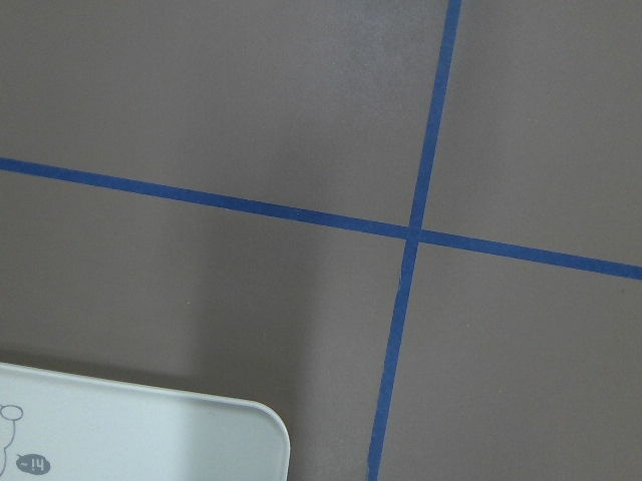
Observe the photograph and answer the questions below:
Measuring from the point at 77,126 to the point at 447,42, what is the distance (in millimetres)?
307

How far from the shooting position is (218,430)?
0.36 metres

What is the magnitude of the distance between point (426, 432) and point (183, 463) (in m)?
0.19

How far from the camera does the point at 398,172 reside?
1.199 ft

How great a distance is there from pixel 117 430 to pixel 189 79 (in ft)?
0.94

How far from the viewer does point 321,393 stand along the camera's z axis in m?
0.36

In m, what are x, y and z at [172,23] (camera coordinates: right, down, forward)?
(-0.122, -0.176, 0.377)

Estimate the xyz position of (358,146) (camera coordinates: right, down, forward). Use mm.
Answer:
(30, -73, 367)

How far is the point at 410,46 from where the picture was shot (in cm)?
36.8

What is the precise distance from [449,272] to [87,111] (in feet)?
1.05

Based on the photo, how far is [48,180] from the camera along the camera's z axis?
0.38m

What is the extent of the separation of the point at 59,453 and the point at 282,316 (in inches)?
8.30

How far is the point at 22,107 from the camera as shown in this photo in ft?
1.25

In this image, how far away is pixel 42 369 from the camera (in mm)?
370

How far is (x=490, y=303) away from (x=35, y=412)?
0.37 metres

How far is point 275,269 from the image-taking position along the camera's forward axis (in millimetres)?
368

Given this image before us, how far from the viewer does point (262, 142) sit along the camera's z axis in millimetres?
371

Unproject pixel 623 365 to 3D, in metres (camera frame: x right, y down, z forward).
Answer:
(0.233, 0.097, 0.355)
